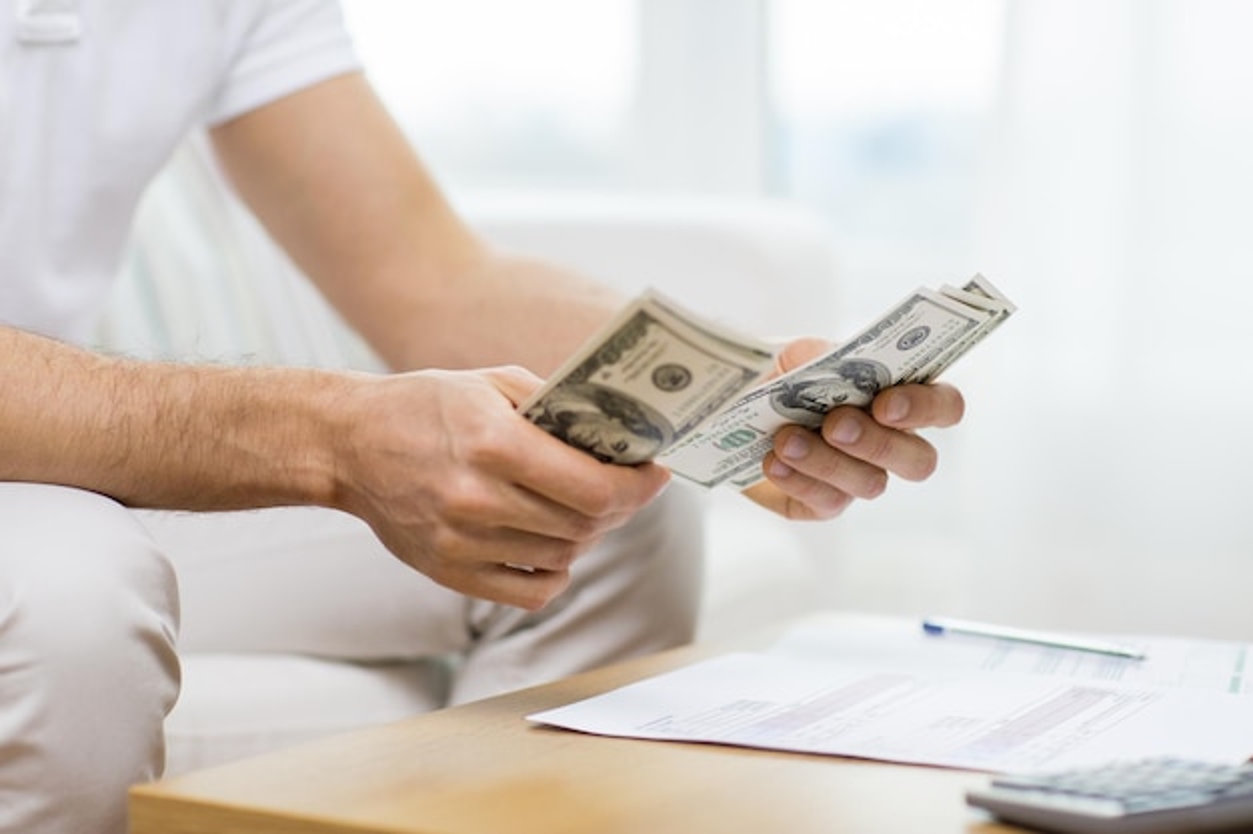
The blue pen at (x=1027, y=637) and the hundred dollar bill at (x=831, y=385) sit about 0.6 feet from each other.
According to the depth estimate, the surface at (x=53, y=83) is 4.8 feet from the camera.
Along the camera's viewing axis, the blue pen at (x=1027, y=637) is 4.3 feet out.
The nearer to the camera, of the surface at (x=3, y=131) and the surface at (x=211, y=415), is the surface at (x=211, y=415).
